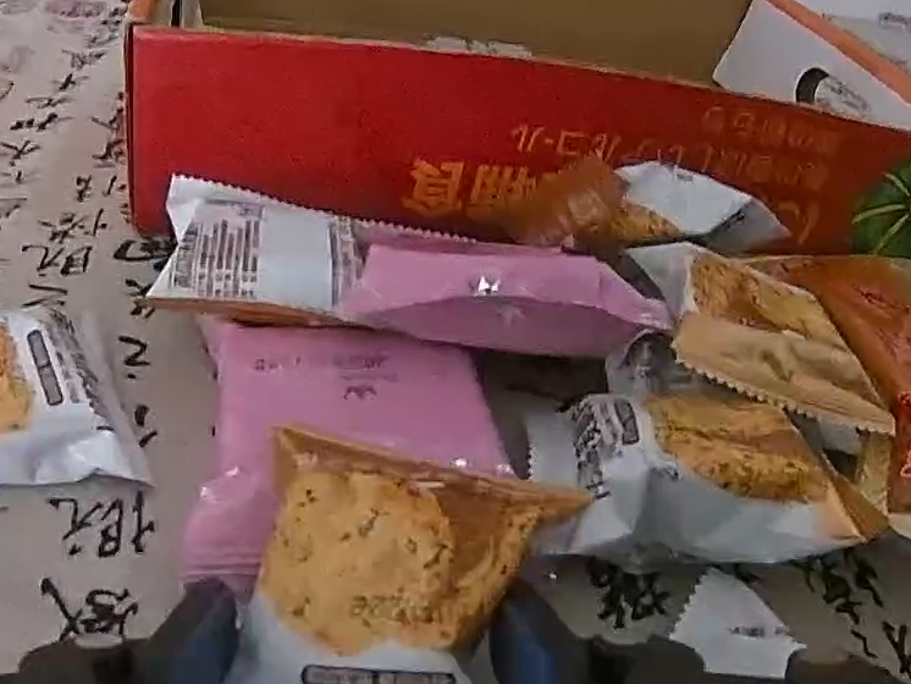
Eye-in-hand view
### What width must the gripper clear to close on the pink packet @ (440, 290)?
~0.025 meters

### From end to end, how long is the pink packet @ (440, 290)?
~0.074 meters

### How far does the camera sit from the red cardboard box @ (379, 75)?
~0.252 meters

